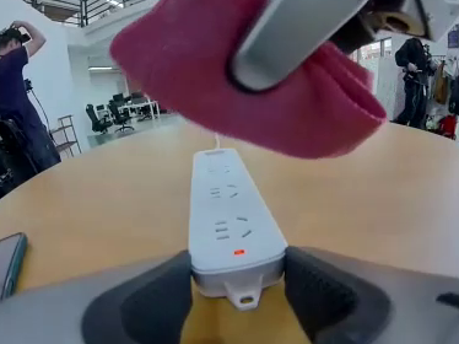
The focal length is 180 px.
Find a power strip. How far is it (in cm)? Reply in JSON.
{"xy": [237, 245], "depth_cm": 8.1}
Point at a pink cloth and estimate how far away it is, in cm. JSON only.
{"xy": [174, 52], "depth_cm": 9.1}
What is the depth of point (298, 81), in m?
0.11
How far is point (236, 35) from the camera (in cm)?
9.4
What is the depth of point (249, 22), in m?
0.09
